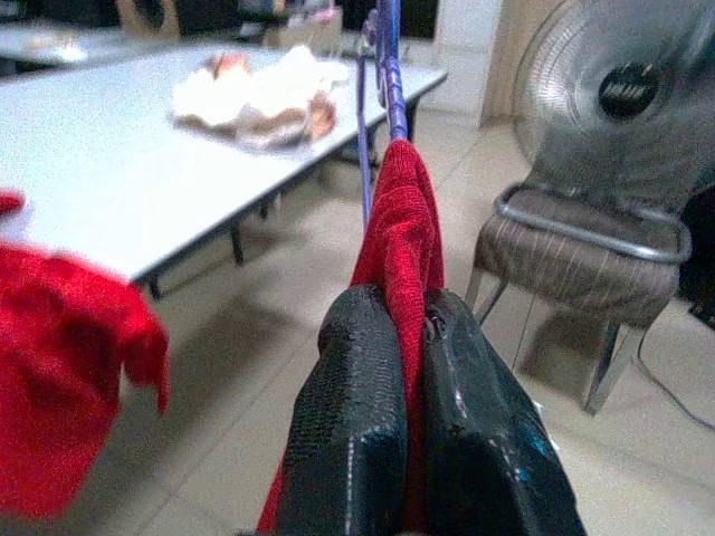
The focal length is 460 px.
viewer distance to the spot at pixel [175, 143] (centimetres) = 61
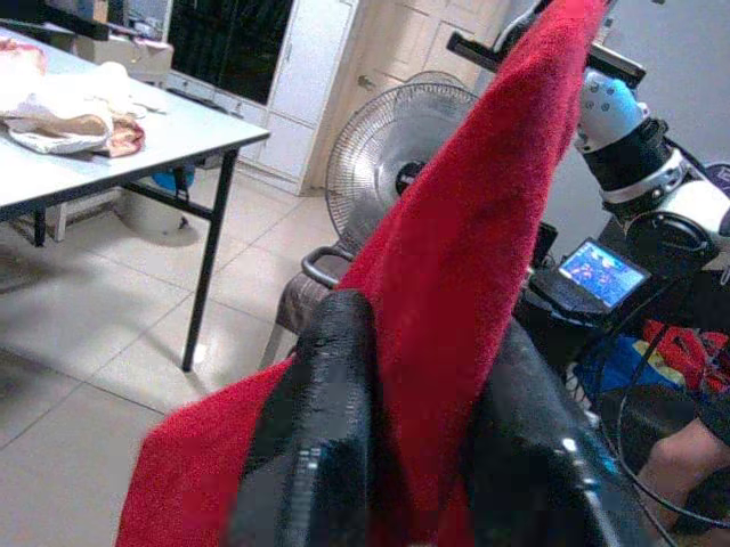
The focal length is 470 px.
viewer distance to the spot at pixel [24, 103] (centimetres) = 53
